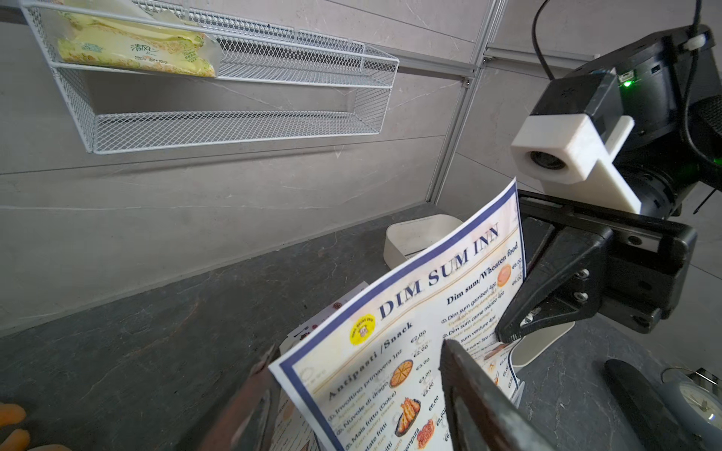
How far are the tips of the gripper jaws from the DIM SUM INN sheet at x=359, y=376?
The DIM SUM INN sheet at x=359, y=376 is located 1.2 centimetres from the end effector's fingertips.
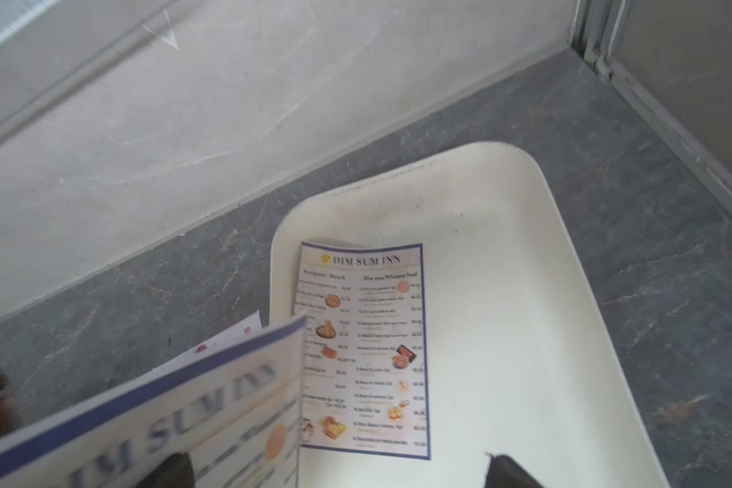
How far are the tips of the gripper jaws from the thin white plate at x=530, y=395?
The thin white plate at x=530, y=395 is located 24.2 centimetres from the end effector's fingertips.
